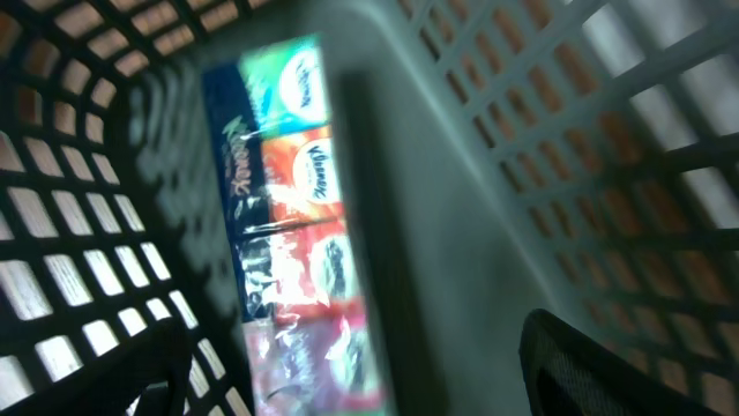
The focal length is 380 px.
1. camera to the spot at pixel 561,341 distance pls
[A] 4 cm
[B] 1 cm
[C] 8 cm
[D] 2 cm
C
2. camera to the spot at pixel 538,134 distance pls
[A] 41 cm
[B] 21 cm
B
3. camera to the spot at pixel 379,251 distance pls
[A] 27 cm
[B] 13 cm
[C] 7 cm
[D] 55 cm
A
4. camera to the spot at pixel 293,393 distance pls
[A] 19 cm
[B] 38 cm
A
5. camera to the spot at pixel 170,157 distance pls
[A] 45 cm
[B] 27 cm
B
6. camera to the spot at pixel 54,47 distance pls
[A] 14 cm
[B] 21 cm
B
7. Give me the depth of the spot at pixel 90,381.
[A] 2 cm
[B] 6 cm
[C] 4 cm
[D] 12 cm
B
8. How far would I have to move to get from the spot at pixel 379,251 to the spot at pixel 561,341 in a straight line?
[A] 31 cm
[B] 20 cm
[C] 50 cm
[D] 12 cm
B
